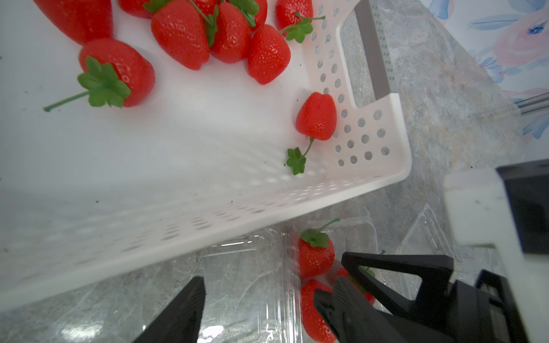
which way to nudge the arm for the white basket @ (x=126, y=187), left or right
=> left
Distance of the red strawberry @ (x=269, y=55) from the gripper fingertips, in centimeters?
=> around 16.6 centimeters
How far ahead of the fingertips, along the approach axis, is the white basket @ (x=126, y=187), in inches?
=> around 2.3 inches
